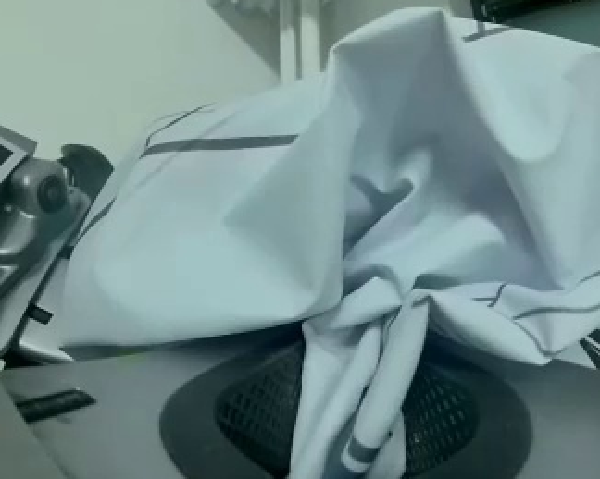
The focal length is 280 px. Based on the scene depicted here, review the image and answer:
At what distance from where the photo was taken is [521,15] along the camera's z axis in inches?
25.69

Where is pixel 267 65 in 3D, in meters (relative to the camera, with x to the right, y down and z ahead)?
(-0.223, -0.991, 1.428)

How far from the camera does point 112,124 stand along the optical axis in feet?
3.558

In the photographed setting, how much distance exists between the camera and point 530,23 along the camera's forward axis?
0.644 m

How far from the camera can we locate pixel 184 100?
1.239 metres

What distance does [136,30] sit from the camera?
3.340 feet

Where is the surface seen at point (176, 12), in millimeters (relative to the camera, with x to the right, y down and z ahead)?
(-684, -1090, 1089)

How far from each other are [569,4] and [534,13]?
15.0cm

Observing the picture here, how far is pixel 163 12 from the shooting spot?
1.059 metres

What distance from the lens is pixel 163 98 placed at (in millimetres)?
1183

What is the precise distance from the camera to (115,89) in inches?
41.40

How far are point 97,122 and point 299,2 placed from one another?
3.526 ft

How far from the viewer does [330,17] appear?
1.142m

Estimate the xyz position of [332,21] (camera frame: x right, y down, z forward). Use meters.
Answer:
(0.129, -1.108, 1.143)
